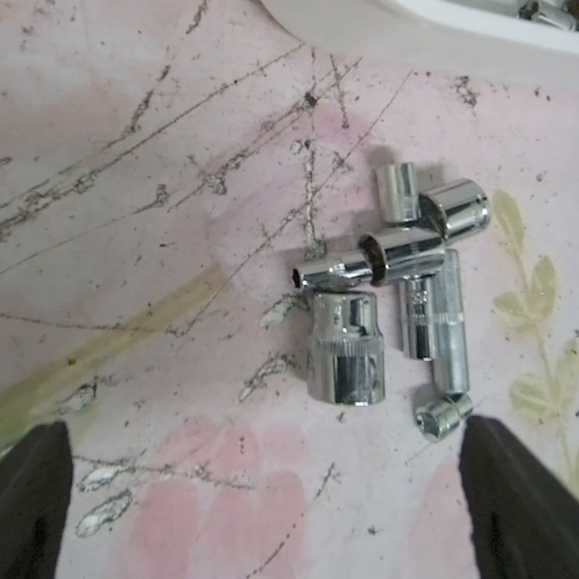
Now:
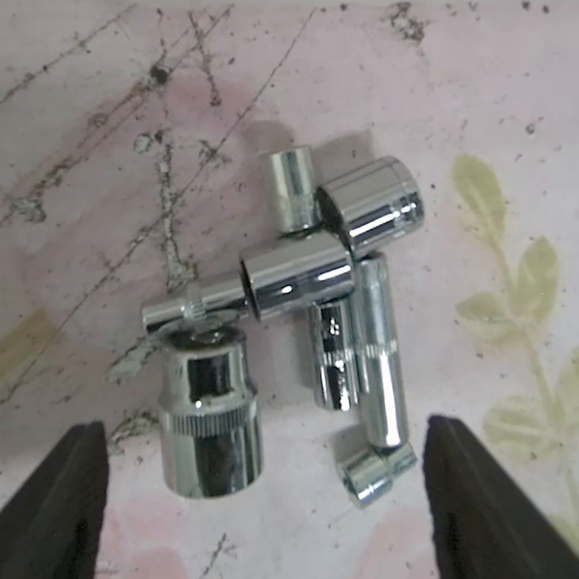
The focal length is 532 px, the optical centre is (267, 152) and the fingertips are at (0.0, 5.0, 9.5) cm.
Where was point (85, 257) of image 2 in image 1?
[251, 226]
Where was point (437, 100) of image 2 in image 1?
[483, 148]
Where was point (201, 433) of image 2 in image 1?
[341, 353]
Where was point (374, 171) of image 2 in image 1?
[455, 186]
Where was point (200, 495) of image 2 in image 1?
[334, 406]
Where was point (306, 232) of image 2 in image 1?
[408, 224]
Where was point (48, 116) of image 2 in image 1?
[235, 117]
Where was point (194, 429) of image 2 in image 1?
[336, 350]
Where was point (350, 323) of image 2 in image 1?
[433, 295]
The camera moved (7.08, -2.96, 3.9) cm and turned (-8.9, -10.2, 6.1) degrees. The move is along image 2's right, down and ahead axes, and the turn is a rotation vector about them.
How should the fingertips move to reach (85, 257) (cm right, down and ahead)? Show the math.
In image 1: (251, 226)
Lens distortion: small
Without the rotation = (251, 226) rotated by (8.9, 10.2, -6.1) degrees = (350, 139)
Disparity in x = 350 - 85 = 265 px
Pixels from centre = 350 - 267 = 83 px
Depth = (focal length · move right - pixels from centre · move ahead) / disparity = (532 · 7.08 - 83 · 3.9) / 265 = (3766.56 - 323.7) / 265 = 3442.86 / 265 = 13.0 cm
Right of the camera ≈ -4.4 cm
Down from the camera ≈ 2.4 cm
Offset = (right, down, depth) - fingertips = (-4.4, 2.4, 13.0) - (0.0, 5.0, 9.5) = (-4.4, -2.6, 3.5) cm
If I closed now, would that point be between the fingertips? no
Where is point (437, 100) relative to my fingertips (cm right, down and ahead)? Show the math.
In image 1: (483, 148)
Lens distortion: small
Without the rotation = (483, 148) rotated by (8.9, 10.2, -6.1) degrees = (602, 29)
Disparity in x = 602 - 437 = 165 px
Pixels from centre = 602 - 267 = 335 px
Depth = (focal length · move right - pixels from centre · move ahead) / disparity = (532 · 7.08 - 335 · 3.9) / 165 = (3766.56 - 1306.5) / 165 = 2460.06 / 165 = 14.9 cm
Right of the camera = (x - centre x) · depth / focal length = (437 - 267) · 14.9 / 532 = 4.8 cm
Down from the camera = (y - centre y) · depth / focal length = (100 - 152) · 14.9 / 532 = -1.5 cm
Offset = (right, down, depth) - fingertips = (4.8, -1.5, 14.9) - (0.0, 5.0, 9.5) = (4.8, -6.5, 5.4) cm
If I closed now, would that point be between the fingertips? no
